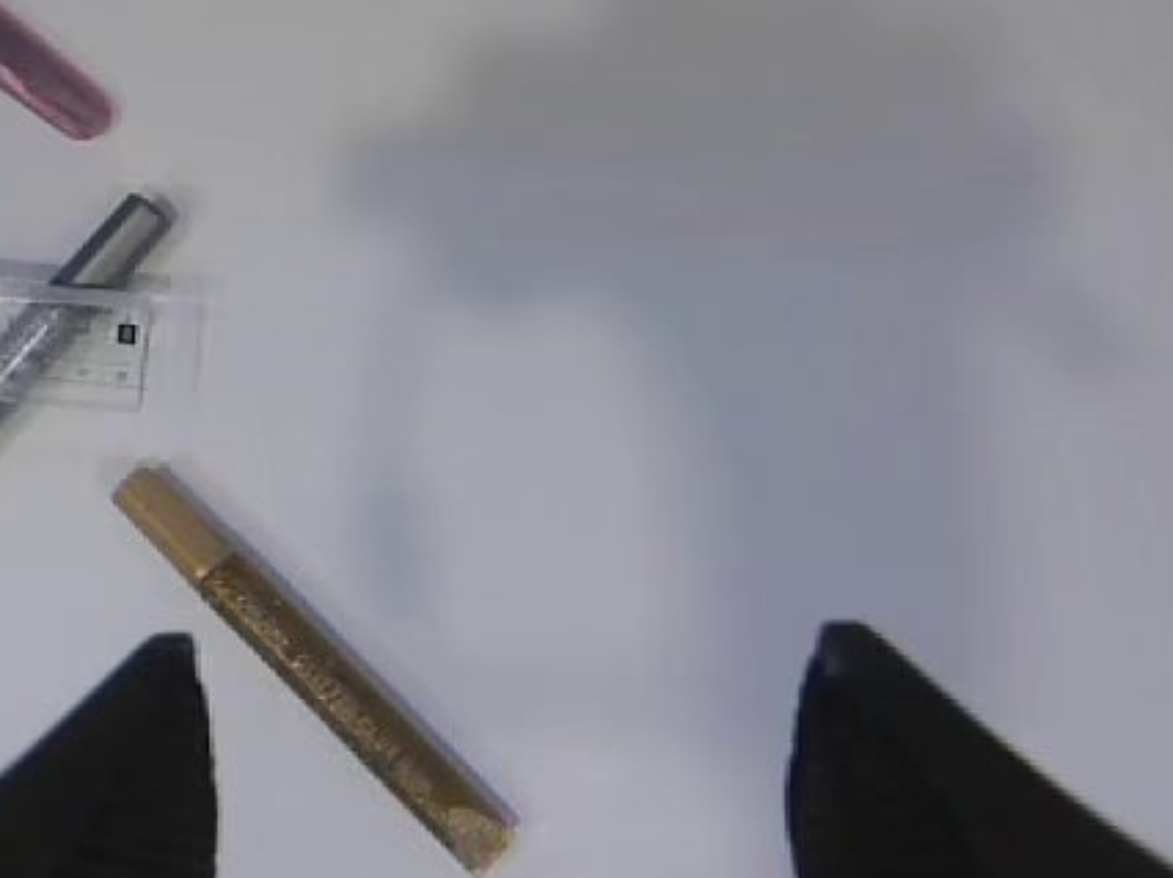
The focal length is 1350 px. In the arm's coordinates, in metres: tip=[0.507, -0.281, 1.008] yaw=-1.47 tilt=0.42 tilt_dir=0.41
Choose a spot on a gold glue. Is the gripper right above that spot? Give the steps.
Gold glue: pixel (307, 672)
Where the gripper would land: (591, 462)
Error right in the picture ≈ -0.069 m
Error up in the picture ≈ -0.051 m
Picture right, in the arm's axes = (cos(yaw), sin(yaw)) = (cos(-1.47), sin(-1.47)) = (0.101, -0.995)
Picture up, in the arm's axes = (-sin(yaw), cos(yaw)) = (0.995, 0.101)
Move = error right × picture right + error up × picture up = -0.069 × (0.101, -0.995) + (-0.051) × (0.995, 0.101) = (-0.058, 0.064) m
Target = tip + move = (0.507, -0.281) + (-0.058, 0.064) = (0.449, -0.217) m
Length of the move = √((-0.058)² + 0.064²) = 0.086 m
Lined up (within 0.02 m)? 0.086 ≥ 0.02, so no
